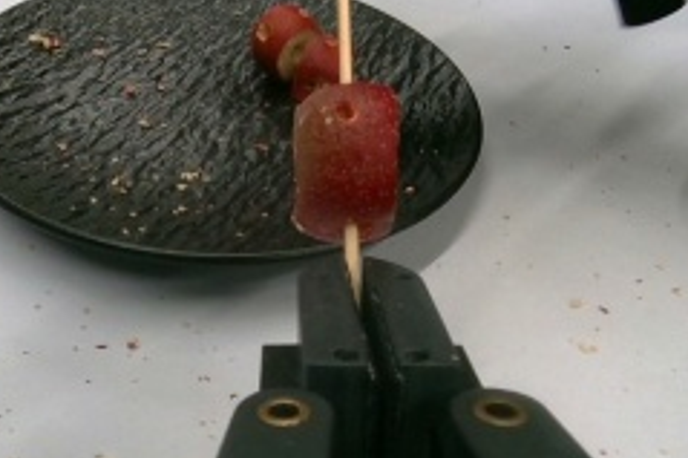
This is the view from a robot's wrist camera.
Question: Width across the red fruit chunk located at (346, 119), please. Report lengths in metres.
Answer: 0.016 metres

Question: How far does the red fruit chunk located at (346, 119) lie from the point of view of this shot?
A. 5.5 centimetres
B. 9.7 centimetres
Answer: B

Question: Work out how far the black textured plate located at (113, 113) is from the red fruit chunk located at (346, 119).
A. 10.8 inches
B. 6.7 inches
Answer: B

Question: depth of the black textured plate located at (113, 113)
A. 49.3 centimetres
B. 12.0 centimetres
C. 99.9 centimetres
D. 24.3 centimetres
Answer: D

